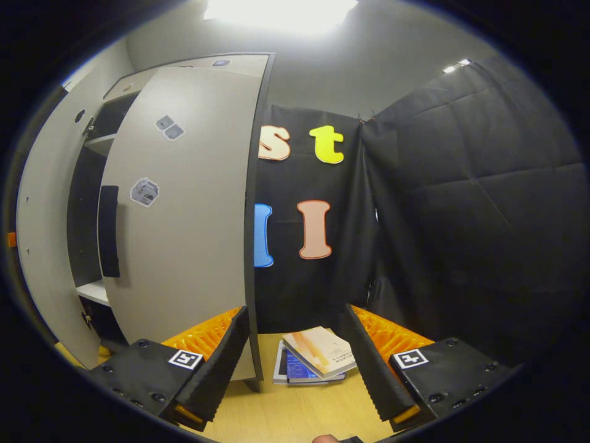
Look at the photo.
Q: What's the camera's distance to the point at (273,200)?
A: 0.902 m
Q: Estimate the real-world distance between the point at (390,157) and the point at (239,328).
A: 0.975 m
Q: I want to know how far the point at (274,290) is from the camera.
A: 0.879 m
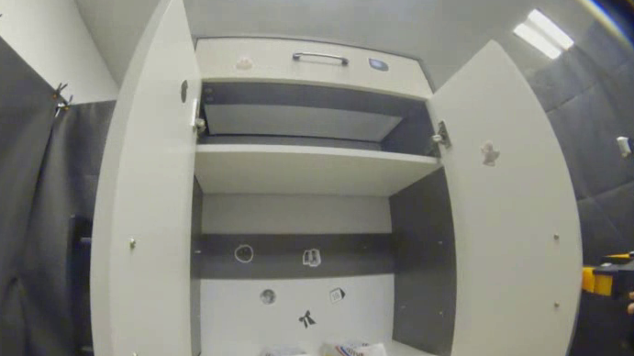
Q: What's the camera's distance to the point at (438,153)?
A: 0.566 m
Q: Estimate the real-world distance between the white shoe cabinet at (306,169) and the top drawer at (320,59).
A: 0.273 m
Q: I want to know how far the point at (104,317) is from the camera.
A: 0.123 m
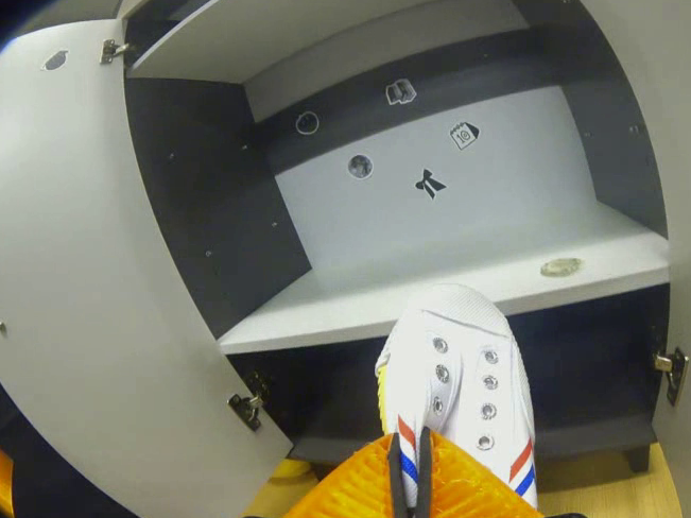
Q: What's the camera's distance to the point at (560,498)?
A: 0.239 m
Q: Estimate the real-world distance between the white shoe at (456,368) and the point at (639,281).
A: 0.164 m
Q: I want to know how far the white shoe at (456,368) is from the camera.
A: 0.141 m
